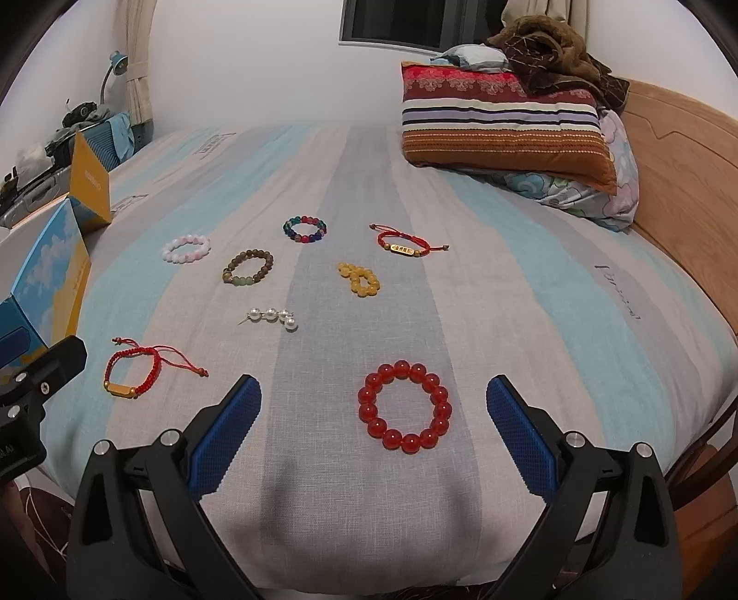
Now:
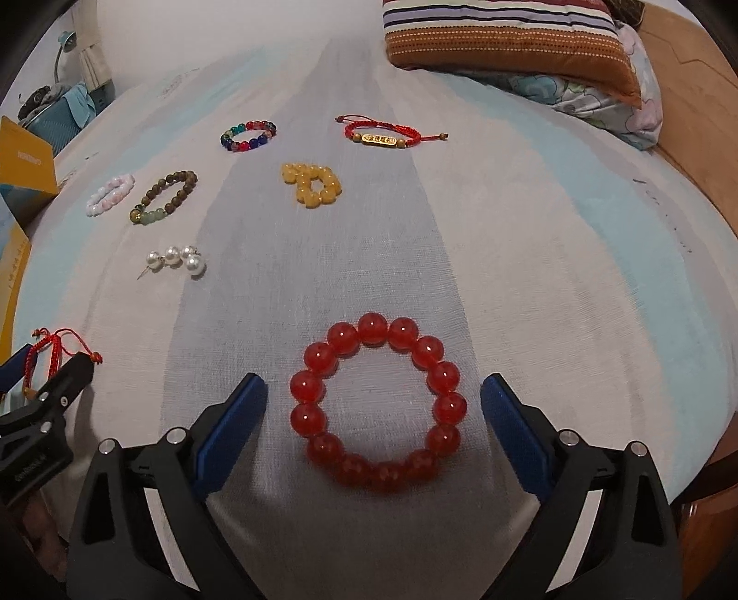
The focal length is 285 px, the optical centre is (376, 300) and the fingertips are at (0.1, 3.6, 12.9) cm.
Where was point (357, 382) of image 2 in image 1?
[393, 396]
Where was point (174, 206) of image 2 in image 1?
[260, 277]
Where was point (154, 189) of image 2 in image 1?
[237, 258]
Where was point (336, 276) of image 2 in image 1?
[380, 340]
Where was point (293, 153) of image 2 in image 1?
[342, 252]
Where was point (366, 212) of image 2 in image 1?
[395, 303]
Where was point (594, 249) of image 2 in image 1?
[543, 325]
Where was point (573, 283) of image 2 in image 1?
[523, 347]
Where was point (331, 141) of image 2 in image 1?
[368, 245]
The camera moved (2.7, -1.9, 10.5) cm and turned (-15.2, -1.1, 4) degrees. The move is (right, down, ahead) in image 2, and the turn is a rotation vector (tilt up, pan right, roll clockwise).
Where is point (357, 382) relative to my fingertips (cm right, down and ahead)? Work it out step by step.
Match in image 1: (393, 396)
Lens distortion: small
Without the rotation = (393, 396) rotated by (15.2, 1.1, -4) degrees = (401, 316)
Shift in y = 316 − 382 = -66 px
Pixels from centre = 316 − 300 = 16 px
Depth = (focal length × move down − pixels from centre × move ahead) / shift = (285 × (-1.9) − 16 × 10.5) / (-66) = (-541.5 − 168) / (-66) = -709.5 / (-66) = 10.8 cm
Right of the camera = (x − centre x) × depth / focal length = (357 − 376) × 10.8 / 285 = -0.7 cm
Down from the camera = (y − centre y) × depth / focal length = (382 − 300) × 10.8 / 285 = 3.1 cm
From the fingertips = (right, down, depth) − fingertips = (-0.7, 3.1, 10.8) − (0.1, 3.6, 12.9) = (-0.8, -0.5, -2.1) cm
Between the fingers? yes
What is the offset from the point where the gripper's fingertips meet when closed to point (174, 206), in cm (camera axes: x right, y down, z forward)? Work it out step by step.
Match in image 1: (260, 277)
Lens distortion: too large to triangulate
Depth by eye ≈ 16.6 cm
Right of the camera ≈ -15.3 cm
Down from the camera ≈ -7.1 cm
From the fingertips = (right, down, depth) − fingertips = (-15.3, -7.1, 16.6) − (0.1, 3.6, 12.9) = (-15.4, -10.7, 3.7) cm
Between the fingers? no
